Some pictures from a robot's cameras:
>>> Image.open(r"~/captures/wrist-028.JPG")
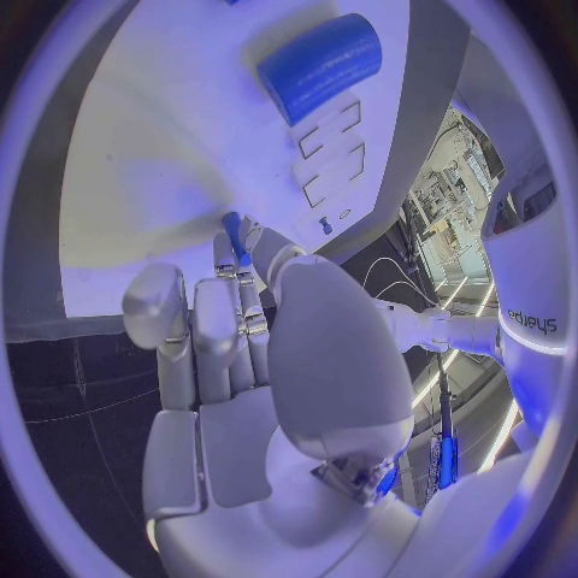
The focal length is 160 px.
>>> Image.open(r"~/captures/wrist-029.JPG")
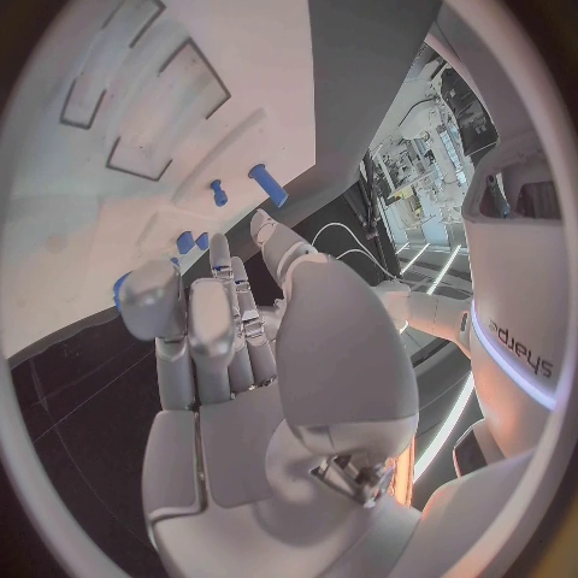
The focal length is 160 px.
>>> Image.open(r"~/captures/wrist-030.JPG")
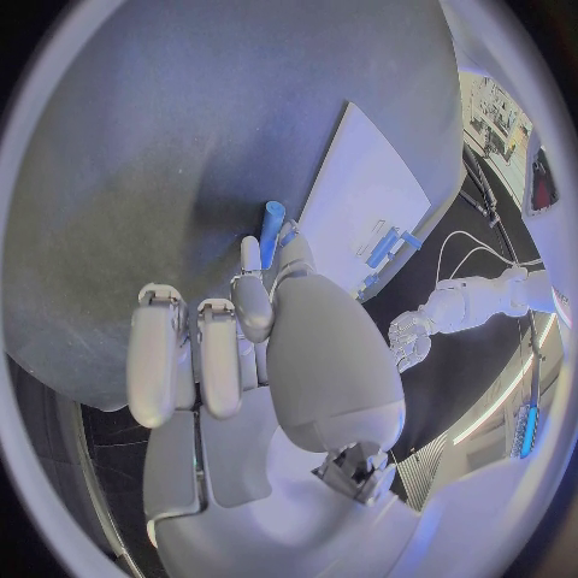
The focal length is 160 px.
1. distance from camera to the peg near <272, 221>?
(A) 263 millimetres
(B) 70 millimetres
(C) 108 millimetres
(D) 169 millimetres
(C)
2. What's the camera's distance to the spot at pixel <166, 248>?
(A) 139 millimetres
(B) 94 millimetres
(B)
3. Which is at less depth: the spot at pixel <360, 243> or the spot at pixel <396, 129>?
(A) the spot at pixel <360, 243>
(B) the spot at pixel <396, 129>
(B)
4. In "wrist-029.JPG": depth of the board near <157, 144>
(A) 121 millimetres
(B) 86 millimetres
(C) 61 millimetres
(C)
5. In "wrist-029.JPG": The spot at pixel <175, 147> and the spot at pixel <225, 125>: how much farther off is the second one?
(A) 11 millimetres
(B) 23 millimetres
(B)
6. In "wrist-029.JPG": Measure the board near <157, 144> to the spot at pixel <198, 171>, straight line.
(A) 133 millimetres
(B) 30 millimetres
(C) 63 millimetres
(C)
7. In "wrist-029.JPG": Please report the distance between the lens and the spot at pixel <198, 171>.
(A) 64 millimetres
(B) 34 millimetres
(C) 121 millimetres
(C)
